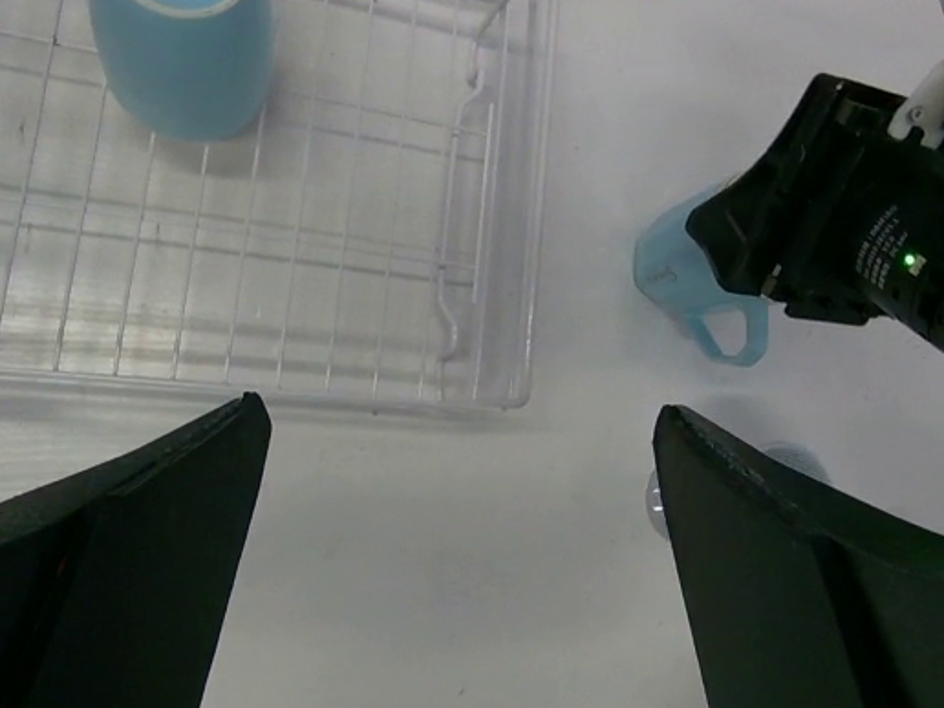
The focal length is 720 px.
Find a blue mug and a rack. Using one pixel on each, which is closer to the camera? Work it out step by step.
Blue mug: pixel (180, 2), depth ≈ 28.1 cm
Rack: pixel (337, 255), depth ≈ 44.3 cm
Comparison: 28.1 < 44.3
Answer: blue mug
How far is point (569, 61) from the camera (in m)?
0.52
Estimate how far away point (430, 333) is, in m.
0.46
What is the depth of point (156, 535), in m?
0.10
